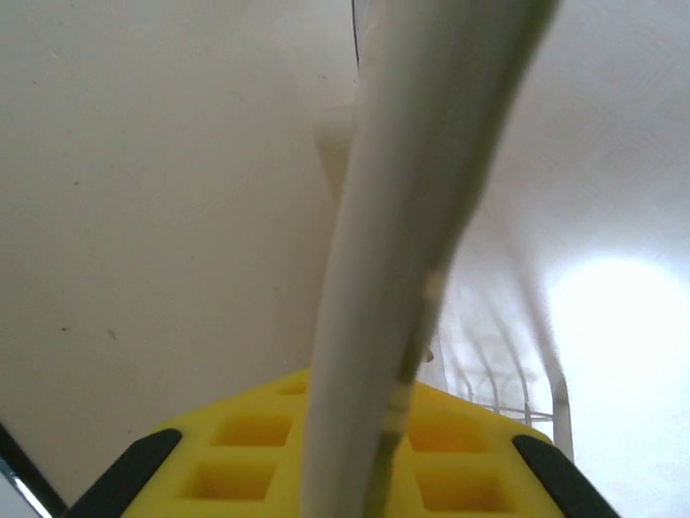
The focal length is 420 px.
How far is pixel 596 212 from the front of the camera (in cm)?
32.3

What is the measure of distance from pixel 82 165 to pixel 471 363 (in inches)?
15.39

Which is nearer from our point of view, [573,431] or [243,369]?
[243,369]

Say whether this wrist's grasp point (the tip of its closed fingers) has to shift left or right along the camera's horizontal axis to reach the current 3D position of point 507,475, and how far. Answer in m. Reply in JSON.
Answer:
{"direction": "right", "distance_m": 0.021}

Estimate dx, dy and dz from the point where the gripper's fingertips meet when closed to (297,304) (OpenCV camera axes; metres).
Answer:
(-0.023, -0.008, 0.101)

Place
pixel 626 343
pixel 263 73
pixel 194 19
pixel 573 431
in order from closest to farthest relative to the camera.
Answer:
pixel 194 19 → pixel 263 73 → pixel 626 343 → pixel 573 431

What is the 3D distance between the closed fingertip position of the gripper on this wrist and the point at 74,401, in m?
0.07

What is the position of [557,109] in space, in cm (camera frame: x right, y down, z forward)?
(15.7, -10.8, 30.7)

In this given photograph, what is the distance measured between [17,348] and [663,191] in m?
0.37

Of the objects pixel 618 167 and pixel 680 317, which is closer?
pixel 618 167

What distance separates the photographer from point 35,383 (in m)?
0.10

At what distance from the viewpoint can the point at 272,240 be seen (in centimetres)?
18.3

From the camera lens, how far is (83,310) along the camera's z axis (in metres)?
0.11

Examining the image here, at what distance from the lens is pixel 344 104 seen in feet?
0.83

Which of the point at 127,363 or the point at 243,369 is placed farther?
the point at 243,369

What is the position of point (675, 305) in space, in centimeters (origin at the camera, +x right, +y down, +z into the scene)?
(26.0, 3.8, 32.7)

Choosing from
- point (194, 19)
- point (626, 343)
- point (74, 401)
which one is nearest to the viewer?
point (74, 401)

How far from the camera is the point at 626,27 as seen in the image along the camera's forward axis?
0.896 ft

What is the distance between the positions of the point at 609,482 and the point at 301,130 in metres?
0.45

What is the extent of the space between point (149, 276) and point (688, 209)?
1.157ft

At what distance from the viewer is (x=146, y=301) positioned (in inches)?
4.89

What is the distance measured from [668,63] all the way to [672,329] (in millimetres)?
201

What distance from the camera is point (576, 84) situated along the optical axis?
0.30m

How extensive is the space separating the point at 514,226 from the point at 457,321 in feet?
0.36

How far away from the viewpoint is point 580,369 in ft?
1.24

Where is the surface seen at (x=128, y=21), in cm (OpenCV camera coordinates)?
(-6.4, -7.0, 12.4)

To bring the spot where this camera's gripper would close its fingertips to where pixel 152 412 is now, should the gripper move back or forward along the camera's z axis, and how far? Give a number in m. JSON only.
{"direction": "forward", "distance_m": 0.028}
